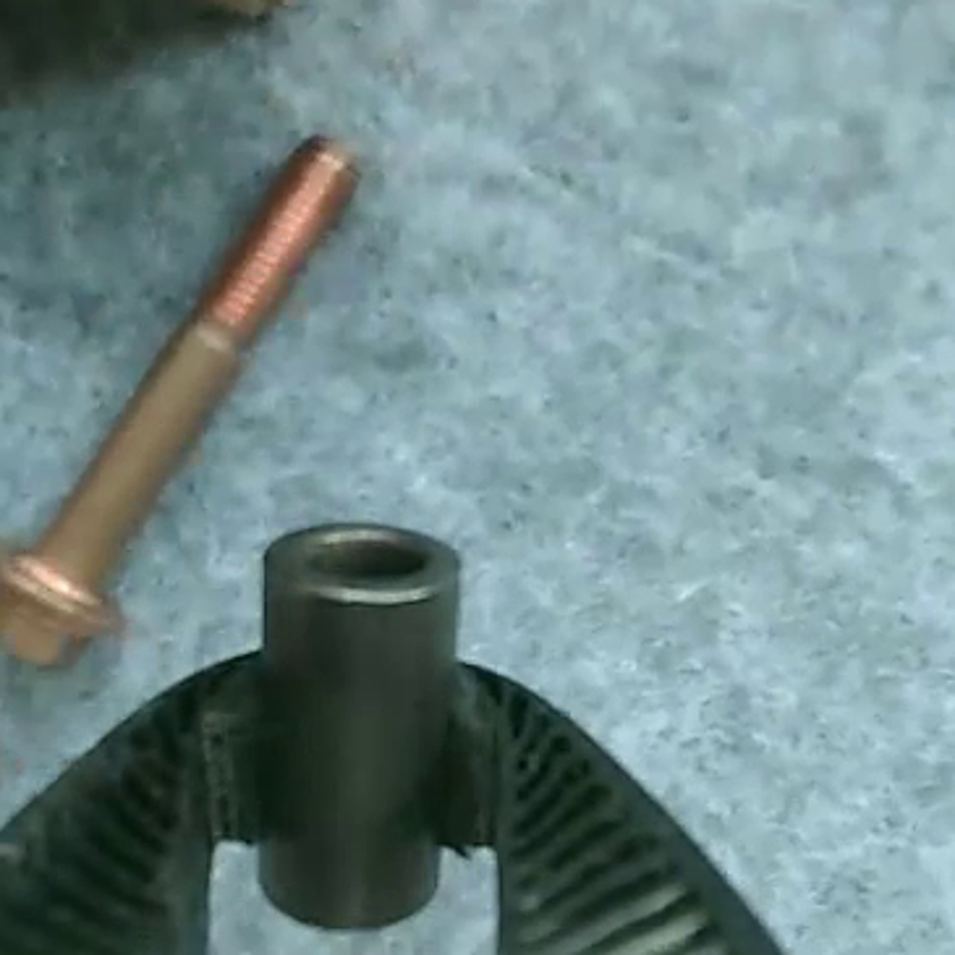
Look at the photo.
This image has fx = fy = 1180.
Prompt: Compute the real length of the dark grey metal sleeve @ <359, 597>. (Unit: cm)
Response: Approx. 3.8 cm.

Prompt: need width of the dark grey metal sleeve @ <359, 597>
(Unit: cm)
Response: Approx. 1.7 cm.

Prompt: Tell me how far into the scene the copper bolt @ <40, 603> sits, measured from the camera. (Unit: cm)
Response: Approx. 14.4 cm.

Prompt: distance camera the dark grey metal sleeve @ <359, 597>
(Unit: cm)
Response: Approx. 10.4 cm.

